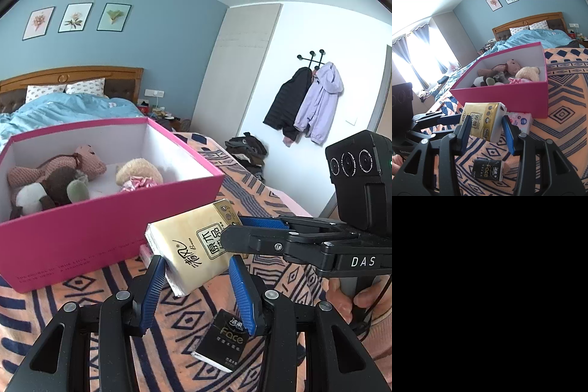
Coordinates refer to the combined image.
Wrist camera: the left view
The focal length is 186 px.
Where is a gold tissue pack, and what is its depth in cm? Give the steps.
Location: (194, 244)
Opposite edges: (184, 213), (216, 275)
Size in pixels = √((216 − 184)² + (275 − 213)²) = 70 px
Actual size ≈ 5.1 cm
Distance = focal length × actual size / size in pixels = 186 × 5.1 / 70 = 13.6 cm
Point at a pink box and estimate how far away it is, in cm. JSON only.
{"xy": [82, 238], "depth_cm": 15.0}
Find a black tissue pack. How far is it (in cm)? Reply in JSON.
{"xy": [221, 340], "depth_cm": 15.8}
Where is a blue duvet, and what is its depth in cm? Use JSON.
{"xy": [55, 111], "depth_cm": 88.5}
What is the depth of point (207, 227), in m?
0.136
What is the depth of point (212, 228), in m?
0.138
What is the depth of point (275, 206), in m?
0.433
